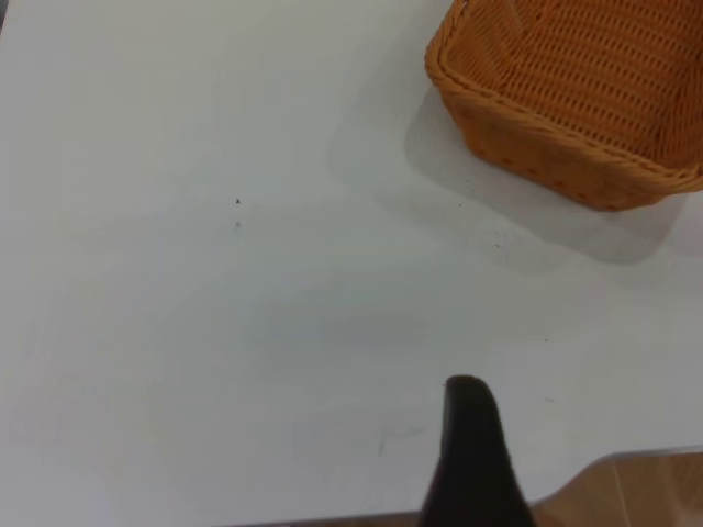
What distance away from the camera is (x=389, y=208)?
491 mm

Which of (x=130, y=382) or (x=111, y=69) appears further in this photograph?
(x=111, y=69)

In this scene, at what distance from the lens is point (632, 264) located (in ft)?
1.52

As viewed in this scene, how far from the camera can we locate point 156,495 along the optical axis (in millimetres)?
392

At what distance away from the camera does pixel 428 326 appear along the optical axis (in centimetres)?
44.2

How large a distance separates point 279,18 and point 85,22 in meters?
0.17

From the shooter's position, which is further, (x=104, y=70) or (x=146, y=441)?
(x=104, y=70)

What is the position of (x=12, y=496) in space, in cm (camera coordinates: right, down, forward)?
(-20.0, 13.2, 39.2)

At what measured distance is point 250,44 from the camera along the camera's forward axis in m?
0.58

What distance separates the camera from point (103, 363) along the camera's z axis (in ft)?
1.42

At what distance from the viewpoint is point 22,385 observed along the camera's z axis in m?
0.43

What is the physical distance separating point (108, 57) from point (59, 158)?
113mm

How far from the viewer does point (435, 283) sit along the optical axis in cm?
45.8

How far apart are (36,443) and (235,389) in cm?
12.1

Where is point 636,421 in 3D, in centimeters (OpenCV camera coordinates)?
(16.7, 9.2, 41.0)

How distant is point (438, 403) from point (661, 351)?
0.15 metres

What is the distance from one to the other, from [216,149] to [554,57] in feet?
0.91

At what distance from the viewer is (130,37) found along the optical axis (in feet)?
1.94

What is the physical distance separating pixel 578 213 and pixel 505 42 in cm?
14.9

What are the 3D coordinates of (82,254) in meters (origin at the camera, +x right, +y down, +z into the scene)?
(-0.194, -0.011, 0.477)

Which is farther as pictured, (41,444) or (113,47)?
(113,47)
